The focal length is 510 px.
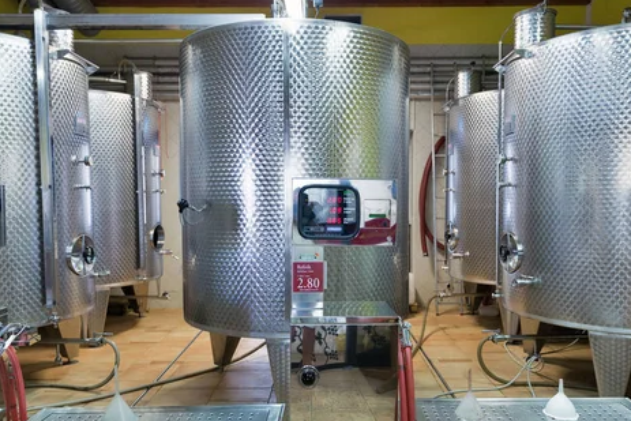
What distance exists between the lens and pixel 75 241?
10.8 feet

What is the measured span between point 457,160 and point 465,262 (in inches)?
40.5

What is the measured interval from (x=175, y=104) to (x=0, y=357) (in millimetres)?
4862

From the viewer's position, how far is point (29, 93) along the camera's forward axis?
3.03 metres

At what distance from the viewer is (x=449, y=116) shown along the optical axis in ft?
17.5

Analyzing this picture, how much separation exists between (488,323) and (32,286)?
14.0ft

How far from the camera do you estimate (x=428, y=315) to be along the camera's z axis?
5737mm

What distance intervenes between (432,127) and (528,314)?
326 cm

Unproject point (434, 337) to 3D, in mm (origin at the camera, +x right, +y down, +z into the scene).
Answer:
(1137, 1215, 4833)

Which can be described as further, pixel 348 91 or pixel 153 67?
pixel 153 67

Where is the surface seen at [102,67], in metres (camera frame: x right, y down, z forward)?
(-2.47, -1.66, 6.12)

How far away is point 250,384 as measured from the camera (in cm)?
357

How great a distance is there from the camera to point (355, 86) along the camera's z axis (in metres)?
2.70

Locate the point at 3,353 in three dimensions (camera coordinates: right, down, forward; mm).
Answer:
(-1041, 479, 1724)

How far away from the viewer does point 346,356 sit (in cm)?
189

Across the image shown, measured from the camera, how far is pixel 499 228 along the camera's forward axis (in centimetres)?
341

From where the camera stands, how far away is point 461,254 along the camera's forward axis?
5002 mm

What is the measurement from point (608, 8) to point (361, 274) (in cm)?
479

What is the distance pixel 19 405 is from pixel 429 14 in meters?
5.65

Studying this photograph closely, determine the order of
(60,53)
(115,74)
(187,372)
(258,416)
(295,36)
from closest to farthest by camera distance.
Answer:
(258,416) < (295,36) < (60,53) < (187,372) < (115,74)

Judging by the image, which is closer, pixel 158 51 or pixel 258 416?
pixel 258 416

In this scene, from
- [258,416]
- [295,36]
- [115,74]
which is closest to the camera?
[258,416]
